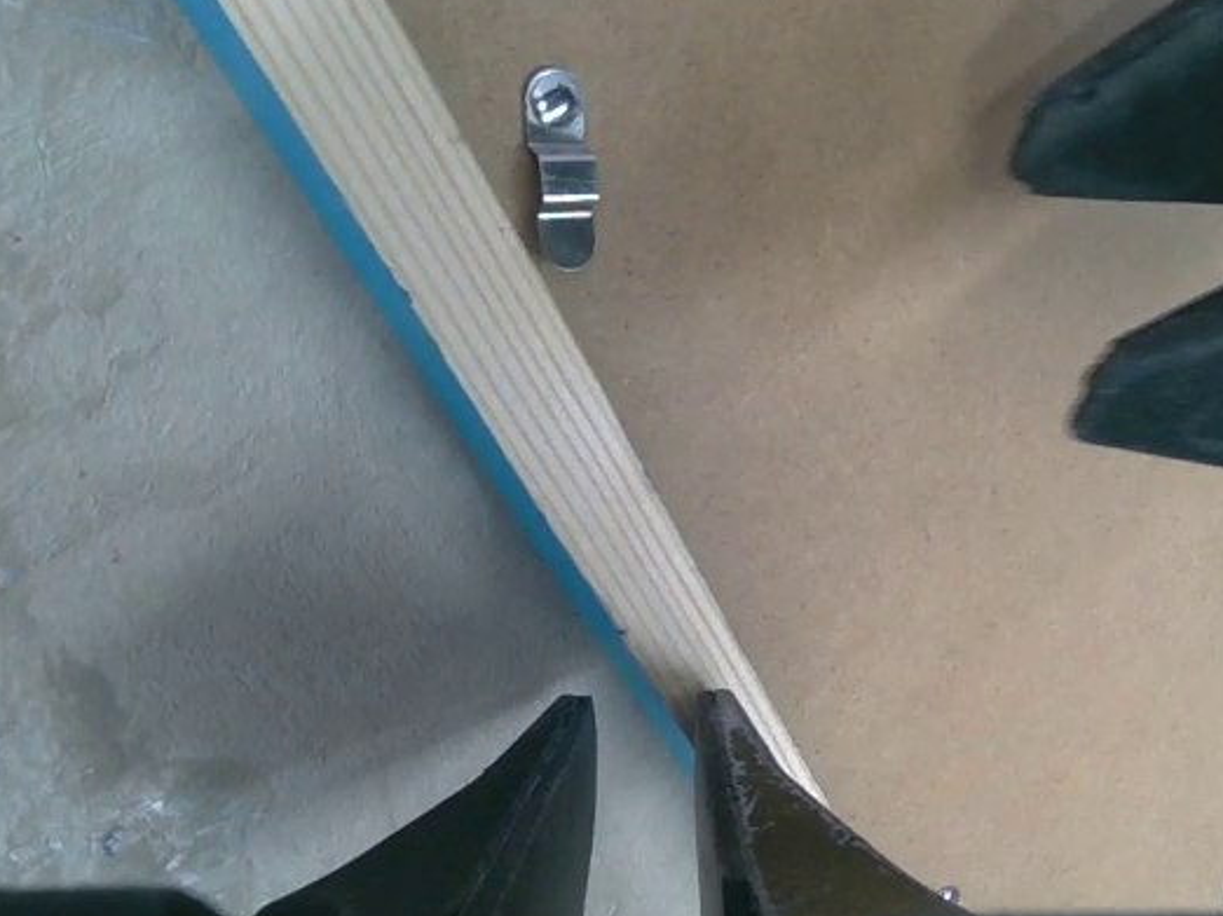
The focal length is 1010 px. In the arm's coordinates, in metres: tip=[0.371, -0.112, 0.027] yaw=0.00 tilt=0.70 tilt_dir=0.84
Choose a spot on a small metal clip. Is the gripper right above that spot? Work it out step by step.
Small metal clip: pixel (556, 104)
Where the gripper would land: (641, 706)
Error right in the image ≈ -0.010 m
Error up in the image ≈ 0.082 m
Image right, in the arm's axes = (cos(yaw), sin(yaw)) = (cos(0.00), sin(0.00)) = (1.000, 0.000)
Image up, in the arm's axes = (-sin(yaw), cos(yaw)) = (0.000, 1.000)
Move = error right × image right + error up × image up = -0.010 × (1.000, 0.000) + 0.082 × (0.000, 1.000) = (-0.010, 0.082) m
Target = tip + move = (0.371, -0.112) + (-0.010, 0.082) = (0.361, -0.030) m
Distance to move = √((-0.010)² + 0.082²) = 0.083 m
Lined up (within 0.02 m)? 0.083 ≥ 0.02, so no
